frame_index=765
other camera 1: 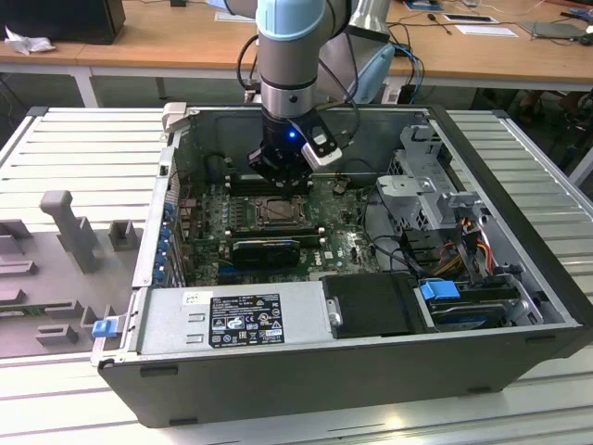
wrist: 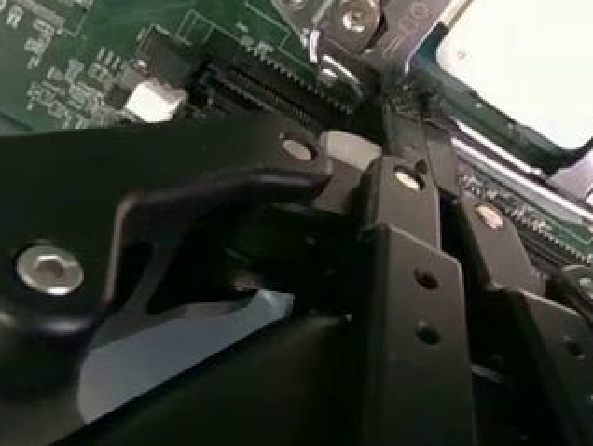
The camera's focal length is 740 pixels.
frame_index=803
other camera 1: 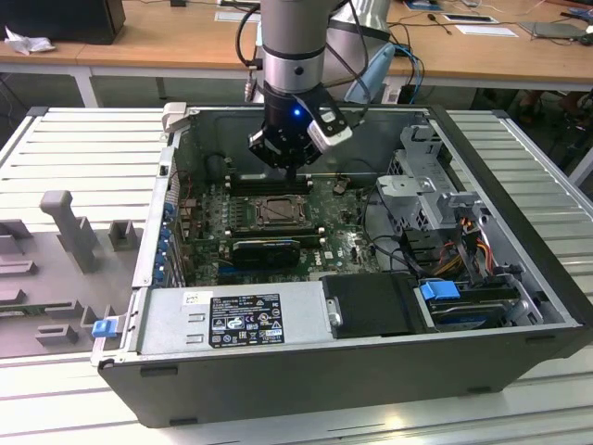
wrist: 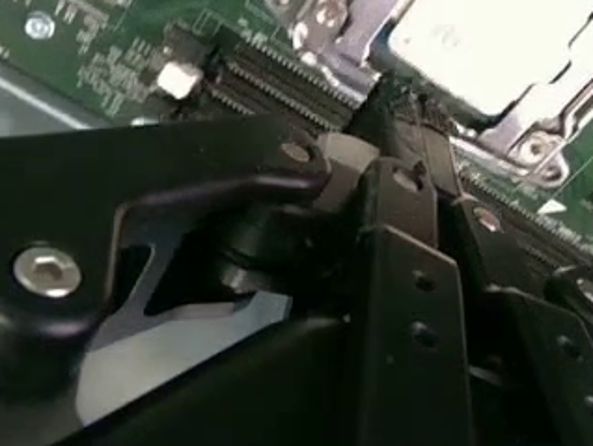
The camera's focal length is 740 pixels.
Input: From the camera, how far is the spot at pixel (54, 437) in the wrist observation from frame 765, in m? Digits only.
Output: 0.070
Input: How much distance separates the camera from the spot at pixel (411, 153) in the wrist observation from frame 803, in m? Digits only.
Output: 0.134
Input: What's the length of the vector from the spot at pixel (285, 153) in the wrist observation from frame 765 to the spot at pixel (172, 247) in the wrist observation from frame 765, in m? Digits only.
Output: 0.023
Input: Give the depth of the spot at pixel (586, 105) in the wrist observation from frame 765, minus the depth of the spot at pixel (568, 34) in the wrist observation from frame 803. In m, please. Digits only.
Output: -0.039
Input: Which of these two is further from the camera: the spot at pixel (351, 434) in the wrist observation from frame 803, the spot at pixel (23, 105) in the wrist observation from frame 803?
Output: spot at pixel (23, 105) in the wrist observation from frame 803
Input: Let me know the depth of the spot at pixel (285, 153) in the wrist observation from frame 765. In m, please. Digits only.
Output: 0.110
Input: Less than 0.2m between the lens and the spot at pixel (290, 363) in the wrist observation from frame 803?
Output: yes
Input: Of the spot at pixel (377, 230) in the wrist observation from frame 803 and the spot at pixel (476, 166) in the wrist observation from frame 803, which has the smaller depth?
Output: spot at pixel (377, 230) in the wrist observation from frame 803
